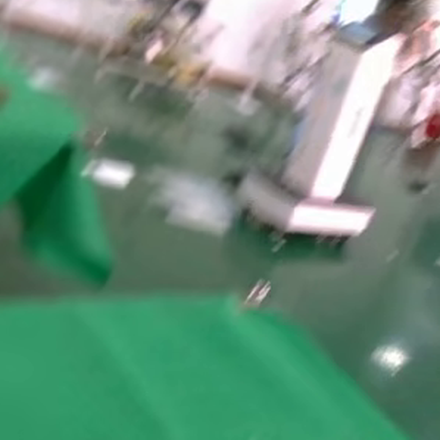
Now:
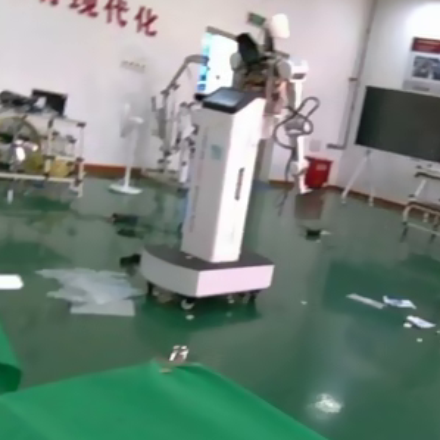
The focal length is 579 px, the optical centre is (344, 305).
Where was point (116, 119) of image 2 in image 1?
[249, 34]
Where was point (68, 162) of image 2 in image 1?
[191, 72]
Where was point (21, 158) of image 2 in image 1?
[150, 58]
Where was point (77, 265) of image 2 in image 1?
[182, 173]
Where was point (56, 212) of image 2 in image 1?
[173, 117]
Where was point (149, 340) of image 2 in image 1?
[233, 262]
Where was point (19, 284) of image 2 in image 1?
[124, 184]
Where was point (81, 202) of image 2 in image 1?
[198, 112]
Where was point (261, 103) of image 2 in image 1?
[393, 45]
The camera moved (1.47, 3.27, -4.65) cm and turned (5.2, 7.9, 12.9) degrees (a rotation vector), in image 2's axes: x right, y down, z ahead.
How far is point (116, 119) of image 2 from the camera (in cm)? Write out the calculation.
Same point in image 1: (249, 34)
Lens distortion: small
Without the rotation = (249, 34) rotated by (-5.2, -7.9, -12.9) degrees = (117, 123)
Disparity in y = 123 − 119 = 4 px, too small to triangulate
Depth ≈ 556.5 cm
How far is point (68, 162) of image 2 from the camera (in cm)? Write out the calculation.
Same point in image 1: (191, 72)
Lens distortion: small
Without the rotation = (191, 72) rotated by (-5.2, -7.9, -12.9) degrees = (64, 170)
Disparity in y = 170 − 162 = 8 px, too small to triangulate
Depth ≈ 518.7 cm
